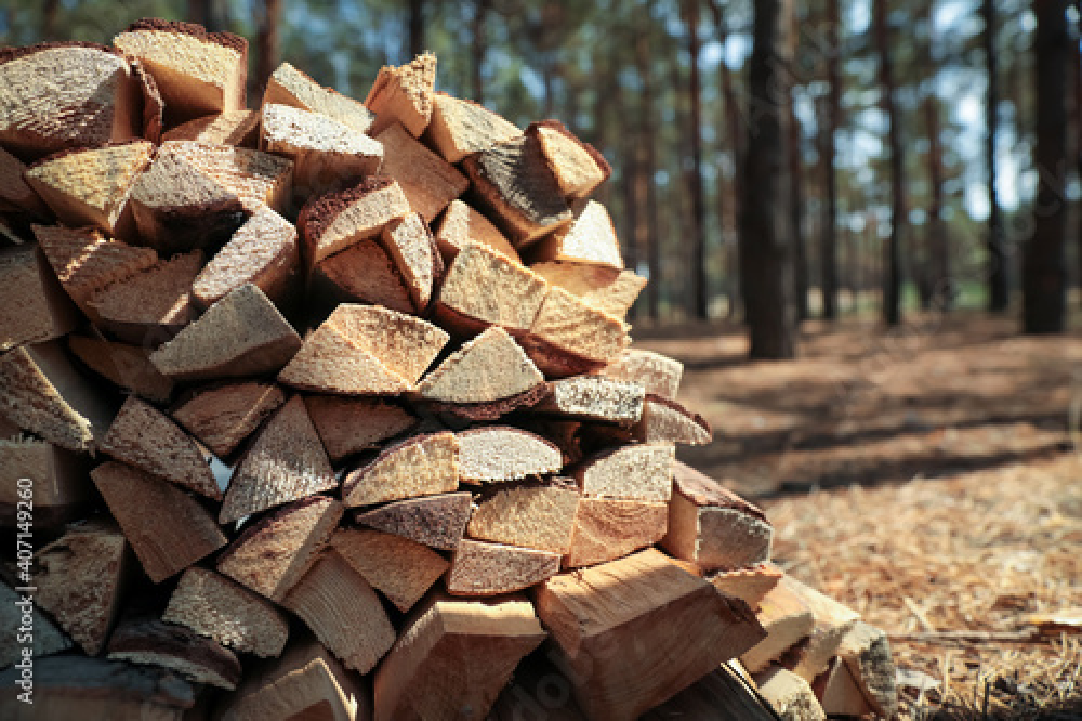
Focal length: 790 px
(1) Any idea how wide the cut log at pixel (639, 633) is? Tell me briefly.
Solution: 150 mm
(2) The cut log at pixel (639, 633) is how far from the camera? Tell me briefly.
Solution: 725 mm, roughly.
